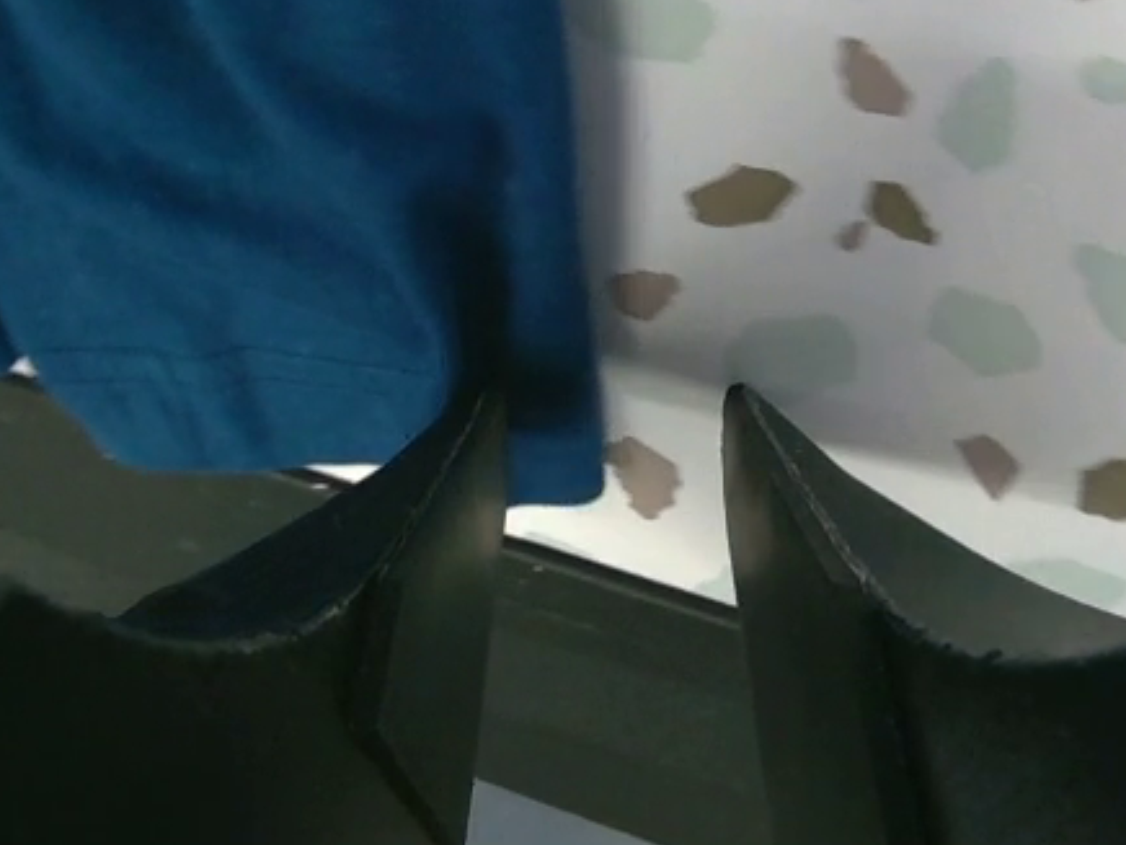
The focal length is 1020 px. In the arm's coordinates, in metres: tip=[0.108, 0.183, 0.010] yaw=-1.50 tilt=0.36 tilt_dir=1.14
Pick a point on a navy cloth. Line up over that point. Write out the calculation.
Navy cloth: at (174, 71)
Going straight down, the gripper lands at: (624, 377)
Gap right in the picture ≈ -0.057 m
Gap up in the picture ≈ 0.047 m
Picture right, in the arm's axes = (cos(yaw), sin(yaw)) = (cos(-1.50), sin(-1.50)) = (0.071, -0.997)
Picture up, in the arm's axes = (-sin(yaw), cos(yaw)) = (0.997, 0.071)
Move = gap right × picture right + gap up × picture up = -0.057 × (0.071, -0.997) + 0.047 × (0.997, 0.071) = (0.043, 0.060) m
New position = tip + move = (0.108, 0.183) + (0.043, 0.060) = (0.151, 0.243) m
Distance to move = √(0.043² + 0.060²) = 0.074 m
Lined up before the move (within 0.02 m)? 0.074 ≥ 0.02, so no
